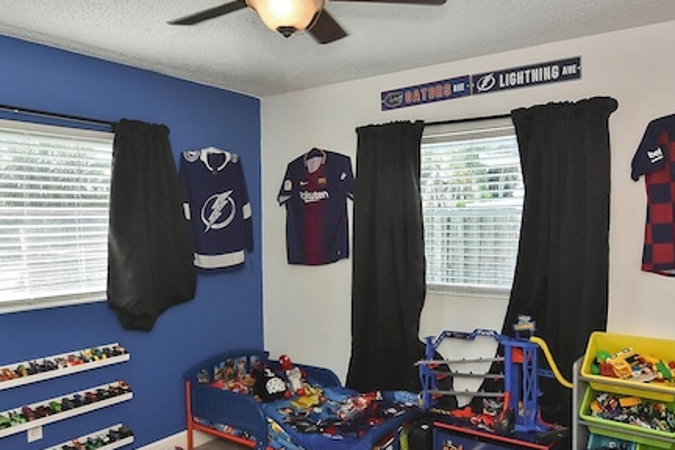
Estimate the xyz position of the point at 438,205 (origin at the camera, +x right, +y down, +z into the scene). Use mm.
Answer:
(630, -119, 3371)

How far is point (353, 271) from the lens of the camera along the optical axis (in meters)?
3.55

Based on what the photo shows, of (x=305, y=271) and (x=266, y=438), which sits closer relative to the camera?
(x=266, y=438)

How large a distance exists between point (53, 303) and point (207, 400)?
109 centimetres

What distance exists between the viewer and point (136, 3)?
7.84 ft

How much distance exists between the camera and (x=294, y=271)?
3965 millimetres

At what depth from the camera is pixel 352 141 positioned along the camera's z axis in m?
3.66

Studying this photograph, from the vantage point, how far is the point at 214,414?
3.35 m

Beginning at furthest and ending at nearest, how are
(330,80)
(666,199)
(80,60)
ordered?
(330,80) > (80,60) > (666,199)

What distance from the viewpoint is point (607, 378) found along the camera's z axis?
240 centimetres

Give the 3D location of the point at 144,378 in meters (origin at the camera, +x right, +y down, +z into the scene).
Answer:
(-1.18, 0.95, 3.31)

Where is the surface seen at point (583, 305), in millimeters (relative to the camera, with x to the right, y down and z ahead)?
(1269, 416, 2748)

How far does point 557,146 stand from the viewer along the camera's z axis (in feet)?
9.39

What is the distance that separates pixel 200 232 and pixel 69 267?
2.74 ft

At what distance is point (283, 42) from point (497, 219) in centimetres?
155

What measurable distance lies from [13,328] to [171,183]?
116 centimetres

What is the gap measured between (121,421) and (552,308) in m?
2.56

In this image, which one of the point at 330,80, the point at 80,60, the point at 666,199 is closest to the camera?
the point at 666,199

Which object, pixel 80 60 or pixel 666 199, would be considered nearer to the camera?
pixel 666 199

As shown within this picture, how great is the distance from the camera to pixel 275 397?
3.33m

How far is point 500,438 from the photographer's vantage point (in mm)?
2621

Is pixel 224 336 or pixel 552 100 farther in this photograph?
pixel 224 336

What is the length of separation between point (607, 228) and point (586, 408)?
90 centimetres
